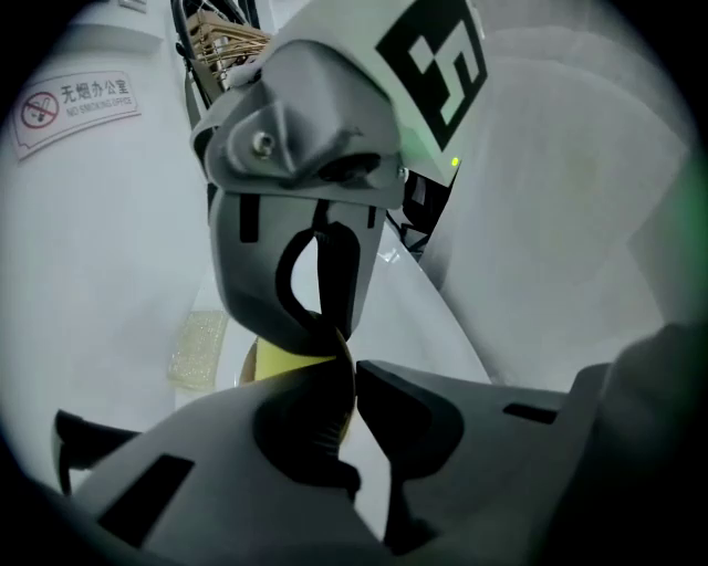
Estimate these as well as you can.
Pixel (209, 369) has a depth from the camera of 6.9 inches.
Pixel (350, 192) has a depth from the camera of 3.1 inches.
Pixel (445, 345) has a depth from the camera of 7.5 inches.
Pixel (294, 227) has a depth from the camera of 2.8 inches.
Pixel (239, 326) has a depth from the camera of 9.1 inches.
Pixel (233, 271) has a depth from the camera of 2.4 inches.
